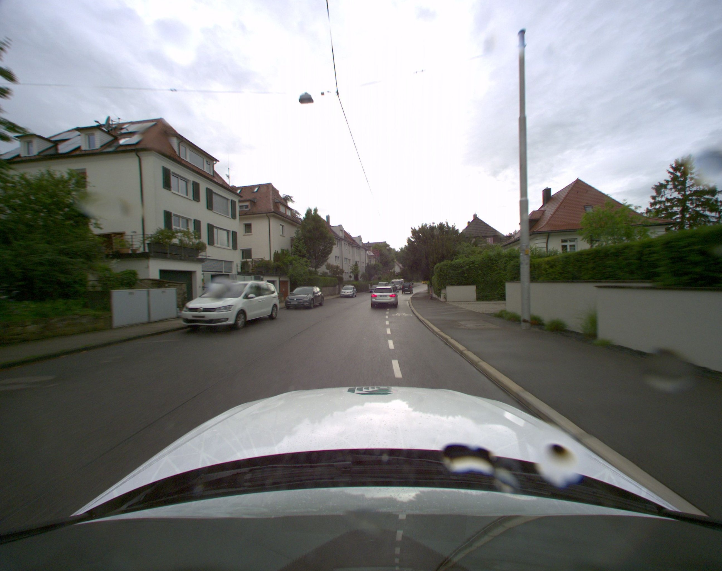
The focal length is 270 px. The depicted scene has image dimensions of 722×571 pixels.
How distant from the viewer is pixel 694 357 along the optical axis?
4281 mm

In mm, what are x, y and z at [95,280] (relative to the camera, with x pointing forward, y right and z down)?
(9965, -9978, -114)

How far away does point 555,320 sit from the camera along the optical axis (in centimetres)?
758

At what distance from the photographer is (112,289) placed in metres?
8.91

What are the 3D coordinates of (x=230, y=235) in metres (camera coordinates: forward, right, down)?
(24.99, -12.51, -4.39)

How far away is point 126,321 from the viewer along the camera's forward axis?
9354 millimetres

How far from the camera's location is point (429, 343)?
22.6ft

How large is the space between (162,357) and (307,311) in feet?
32.8

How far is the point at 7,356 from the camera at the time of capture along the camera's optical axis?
17.1ft

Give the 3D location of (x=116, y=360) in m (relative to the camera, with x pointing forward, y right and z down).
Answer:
(5.24, -4.84, 1.47)

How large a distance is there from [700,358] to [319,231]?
108 ft

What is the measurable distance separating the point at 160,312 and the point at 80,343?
15.6 ft

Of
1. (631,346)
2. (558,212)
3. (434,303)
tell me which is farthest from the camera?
(558,212)

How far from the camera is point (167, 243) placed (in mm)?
14607

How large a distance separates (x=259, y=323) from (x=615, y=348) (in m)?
10.3

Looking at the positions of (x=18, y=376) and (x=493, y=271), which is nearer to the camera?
(x=18, y=376)

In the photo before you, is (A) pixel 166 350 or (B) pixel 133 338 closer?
(A) pixel 166 350

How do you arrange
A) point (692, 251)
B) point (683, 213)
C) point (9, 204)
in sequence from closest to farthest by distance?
point (692, 251)
point (9, 204)
point (683, 213)

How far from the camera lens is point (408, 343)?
6.91 metres

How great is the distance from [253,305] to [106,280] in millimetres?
5701

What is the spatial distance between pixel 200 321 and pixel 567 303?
36.2ft

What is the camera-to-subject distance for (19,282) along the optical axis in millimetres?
6736

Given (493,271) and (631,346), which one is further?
(493,271)
